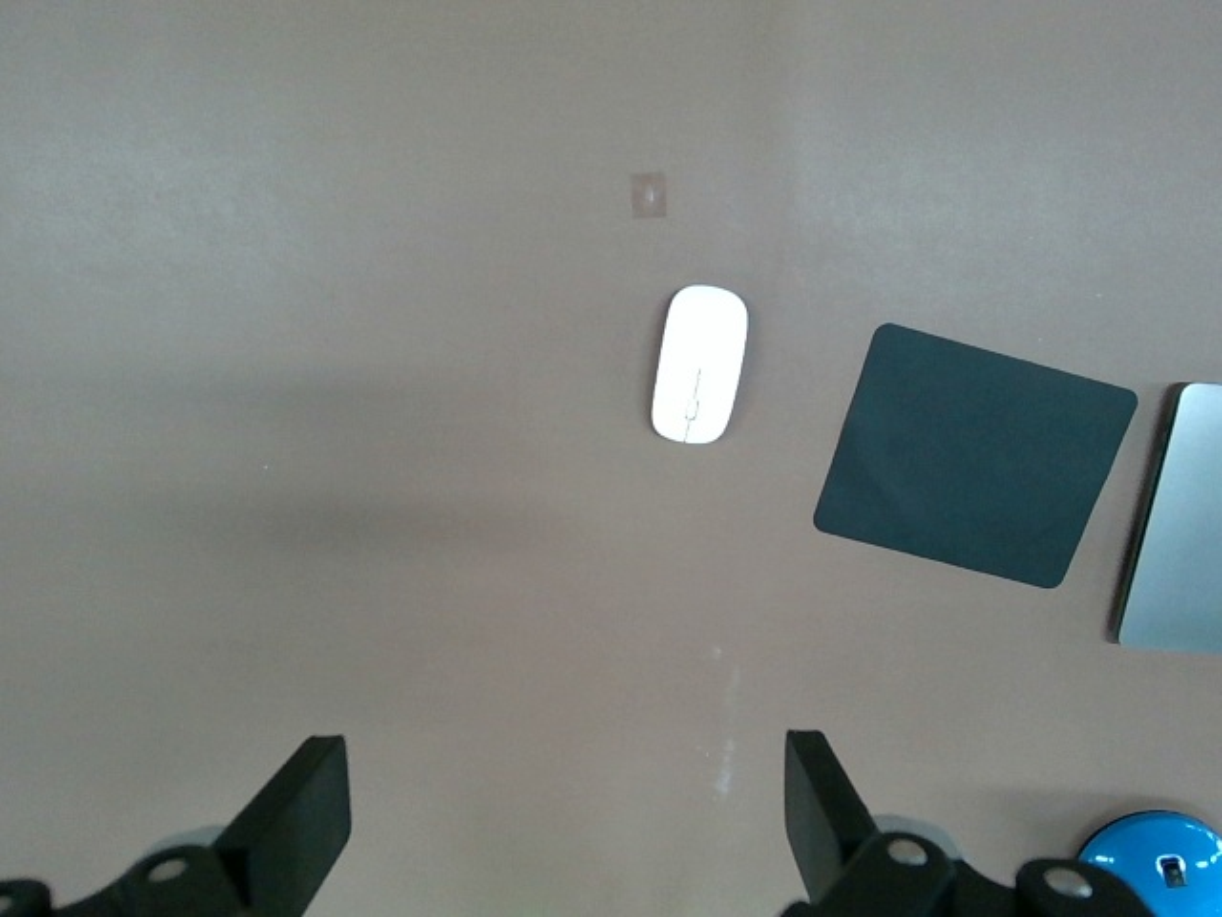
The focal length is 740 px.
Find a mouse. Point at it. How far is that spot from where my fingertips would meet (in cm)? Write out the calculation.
Where the fingertips would meet: pixel (570, 746), depth ≈ 16.4 cm
Mouse: pixel (707, 316), depth ≈ 51.6 cm
Ahead = object depth - fingertip depth = 51.6 - 16.4 = 35.2 cm
Right of the fingertips ≈ 7.3 cm
Down from the fingertips ≈ -16.7 cm
Distance = √(ahead² + right² + down²) = √(35.2² + 7.3² + (-16.7)²) = 39.6 cm
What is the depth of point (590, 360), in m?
0.54
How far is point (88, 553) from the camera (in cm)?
57.6
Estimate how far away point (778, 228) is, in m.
0.52
